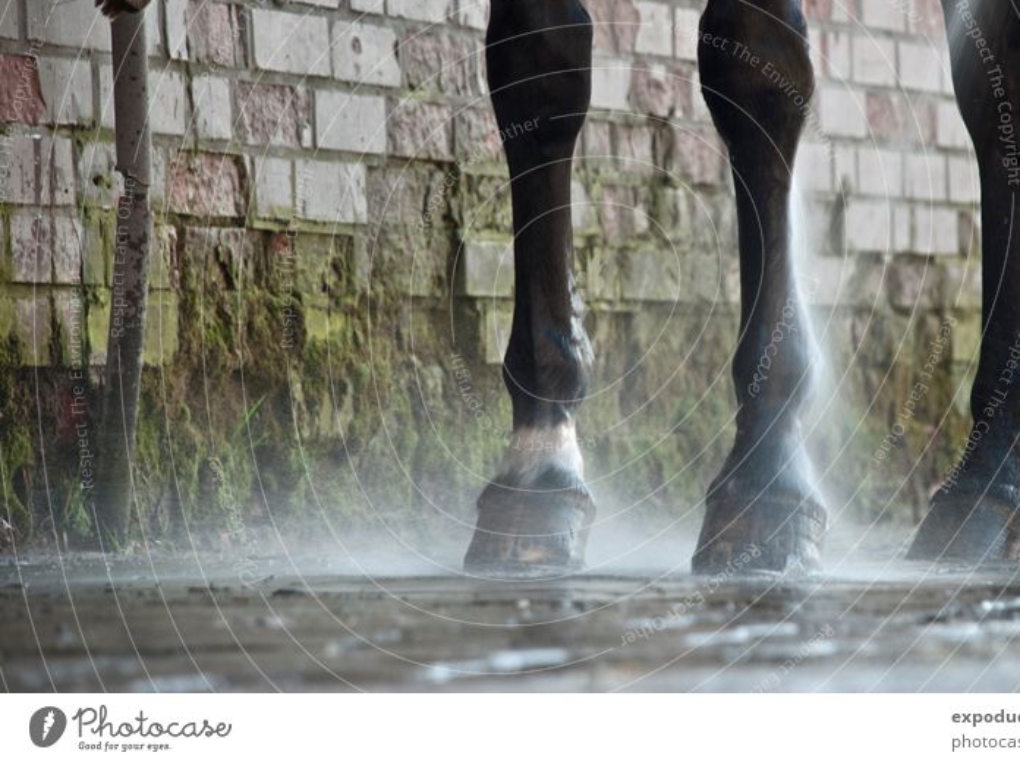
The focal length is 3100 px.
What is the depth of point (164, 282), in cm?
382.5
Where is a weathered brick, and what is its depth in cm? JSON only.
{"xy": [65, 15], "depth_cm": 370.2}
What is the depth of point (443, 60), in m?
4.280
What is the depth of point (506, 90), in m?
3.363
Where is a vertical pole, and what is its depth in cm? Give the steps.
Position in the image: (125, 285)
Opposite edges: (116, 544), (138, 12)
Size in the image = sqrt((138 - 116)^2 + (544 - 12)^2) = 532 px
Physical size ≈ 63.1 cm
Depth = focal length * physical size / size in the image = 3100 * 63.1 / 532 = 367.7 cm
